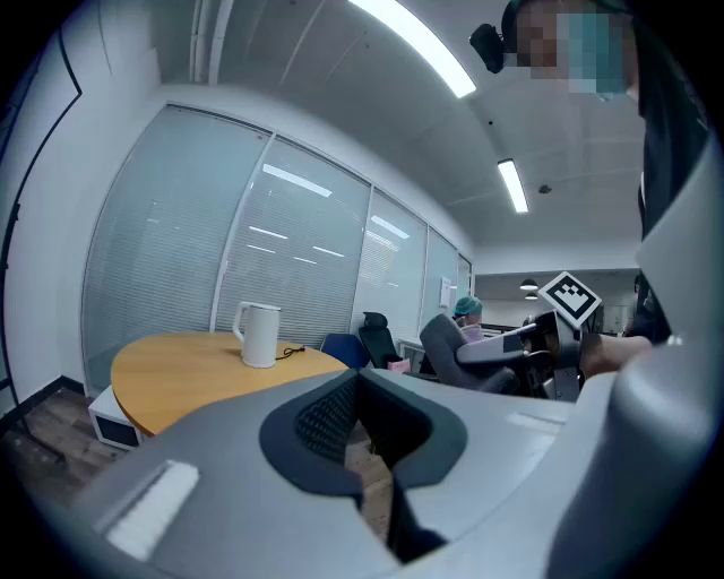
**Question:** I want to know how far point <247, 323> is from the camera. (in metres)
**Answer:** Depth: 0.62 m.

**Question:** What's the depth to point <266, 243>, in metres?
**Answer:** 1.13 m.

**Question:** which of point <460, 240> and point <411, 235> does the camera see from farther away
**Answer:** Point <460, 240>, by depth.

**Question:** 3 m: is point <296, 267> farther than that from the camera? (yes/no)
**Answer:** no

**Question:** How far is point <249, 371> from where the picture was taken, in metres?
**Answer:** Approximately 0.54 m.

**Question:** Any idea how far point <247, 323> is from point <460, 240>, in metres?
**Answer:** roughly 3.72 m

**Question:** What is the depth value of point <373, 281>, in metres?
**Answer:** Depth: 1.71 m.

**Question:** how far is it point <373, 281> to point <266, 243>
(in metres)
**Answer:** I'd say 1.03 m.

